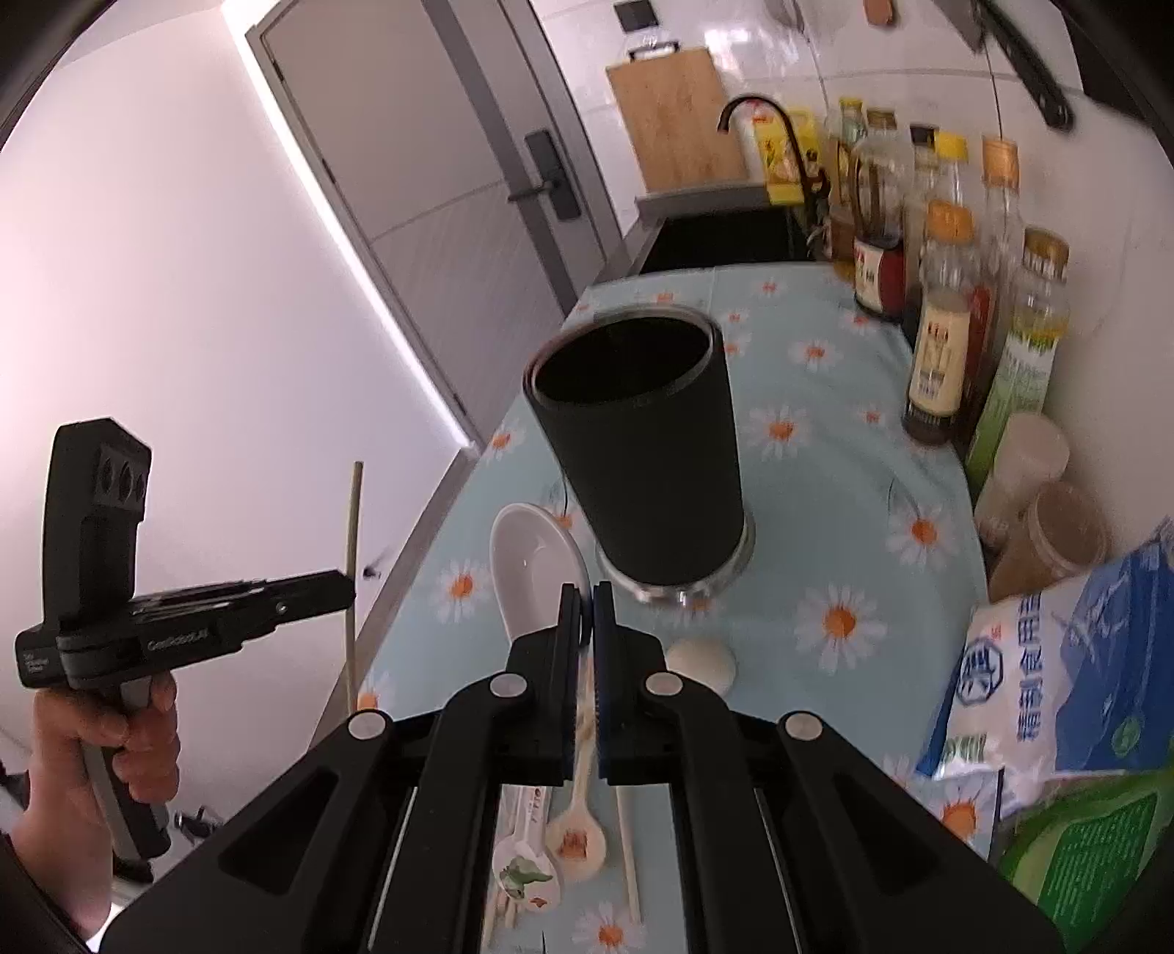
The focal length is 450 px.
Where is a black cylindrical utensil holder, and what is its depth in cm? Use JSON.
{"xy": [670, 525], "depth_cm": 24.7}
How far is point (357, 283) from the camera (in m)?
1.400
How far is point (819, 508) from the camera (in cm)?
30.6
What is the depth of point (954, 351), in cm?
23.5
